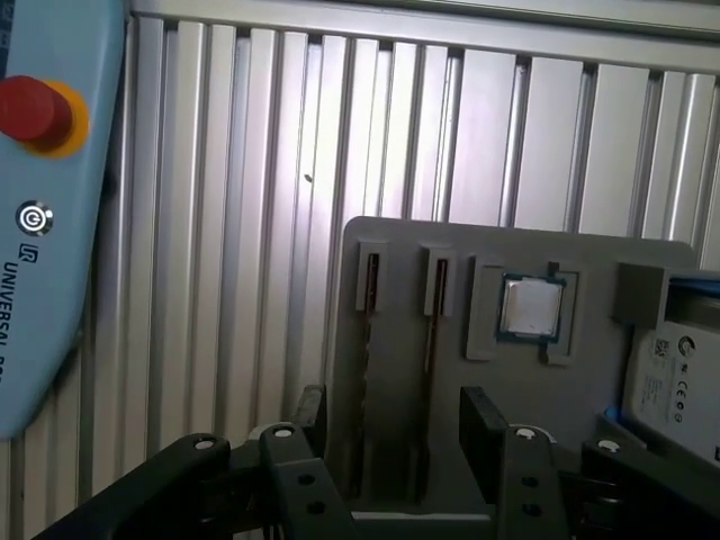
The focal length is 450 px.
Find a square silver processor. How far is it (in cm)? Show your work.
Position in the image: (531, 298)
Opposite edges: (527, 335), (534, 278)
Size in the image = √((534 - 527)² + (335 - 278)²) = 57 px
True size ≈ 3.2 cm
Distance from the camera = focal length · true size / size in the image = 450 · 3.2 / 57 = 25.3 cm
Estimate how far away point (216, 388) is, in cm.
26.5
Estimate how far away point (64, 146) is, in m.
0.214
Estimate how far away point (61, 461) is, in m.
0.266
